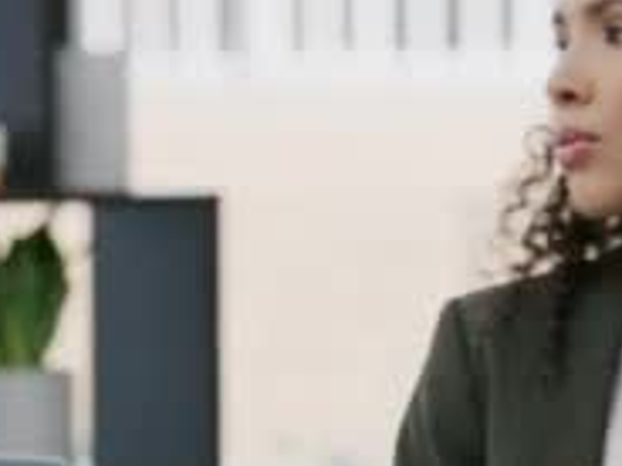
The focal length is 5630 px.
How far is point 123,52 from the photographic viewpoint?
6418 mm

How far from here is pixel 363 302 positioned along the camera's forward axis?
9.45 m

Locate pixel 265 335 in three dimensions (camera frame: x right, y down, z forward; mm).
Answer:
(-77, 174, 9528)

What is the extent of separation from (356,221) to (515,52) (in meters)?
0.91

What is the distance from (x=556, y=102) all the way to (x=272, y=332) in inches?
216

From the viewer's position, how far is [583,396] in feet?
13.4

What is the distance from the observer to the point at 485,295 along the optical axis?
13.9 feet

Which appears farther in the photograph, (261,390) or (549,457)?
(261,390)

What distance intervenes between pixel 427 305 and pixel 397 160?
0.48 metres

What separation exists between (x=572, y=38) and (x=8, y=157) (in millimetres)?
2330

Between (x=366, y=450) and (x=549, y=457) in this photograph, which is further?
(x=366, y=450)

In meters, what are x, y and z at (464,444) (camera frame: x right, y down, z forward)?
(0.11, 0.16, 4.15)

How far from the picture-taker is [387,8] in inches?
360

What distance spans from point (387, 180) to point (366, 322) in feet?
1.12

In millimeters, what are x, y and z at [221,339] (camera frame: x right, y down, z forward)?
(-105, 124, 6584)

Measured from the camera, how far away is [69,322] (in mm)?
6609

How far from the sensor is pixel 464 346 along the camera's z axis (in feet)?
13.8

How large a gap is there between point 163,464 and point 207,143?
10.00ft

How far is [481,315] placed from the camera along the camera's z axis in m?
4.21

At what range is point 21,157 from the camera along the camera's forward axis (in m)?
6.33
